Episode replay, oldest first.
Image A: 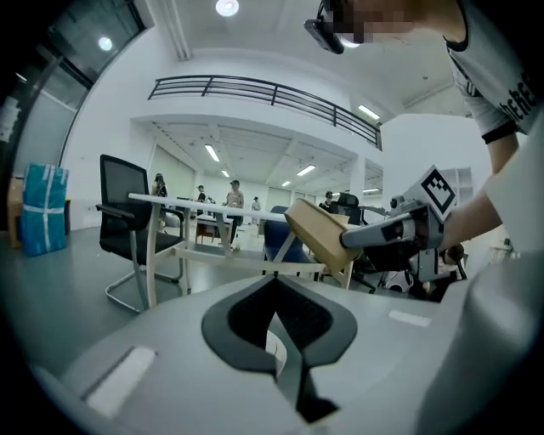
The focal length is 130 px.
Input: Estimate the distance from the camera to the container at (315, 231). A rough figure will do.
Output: Close to 20 centimeters.
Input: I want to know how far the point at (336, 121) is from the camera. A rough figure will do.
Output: It's roughly 244 centimeters from the lens.
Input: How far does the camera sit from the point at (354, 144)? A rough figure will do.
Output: 239 centimeters, roughly.
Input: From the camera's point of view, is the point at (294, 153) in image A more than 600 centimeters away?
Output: no
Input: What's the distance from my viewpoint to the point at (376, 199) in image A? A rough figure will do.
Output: Its depth is about 465 centimeters.
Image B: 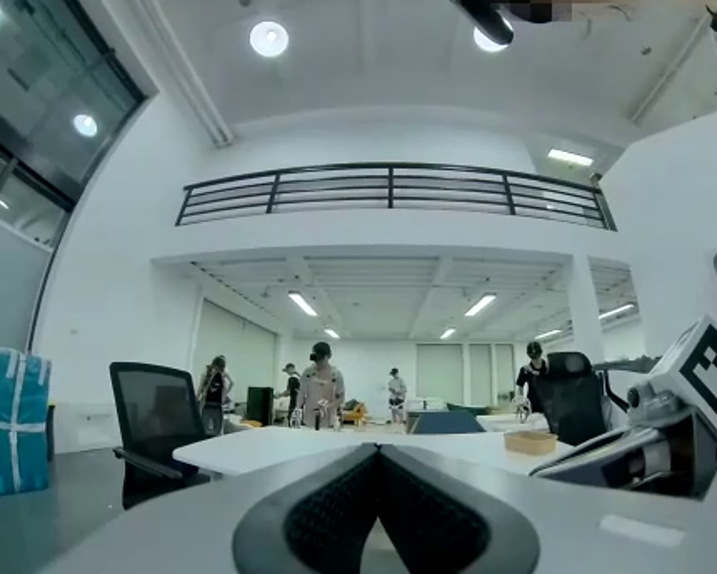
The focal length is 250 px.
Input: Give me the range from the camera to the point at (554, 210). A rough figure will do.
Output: About 271 centimeters from the camera.
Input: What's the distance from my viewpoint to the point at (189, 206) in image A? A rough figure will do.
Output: Close to 38 centimeters.
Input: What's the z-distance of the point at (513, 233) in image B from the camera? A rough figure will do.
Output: 244 centimeters or so.
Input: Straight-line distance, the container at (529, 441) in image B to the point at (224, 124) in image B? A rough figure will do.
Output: roughly 510 centimeters
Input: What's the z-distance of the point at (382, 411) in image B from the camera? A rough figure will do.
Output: Roughly 561 centimeters from the viewpoint.
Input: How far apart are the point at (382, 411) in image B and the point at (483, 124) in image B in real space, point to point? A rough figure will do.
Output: Around 621 centimeters.
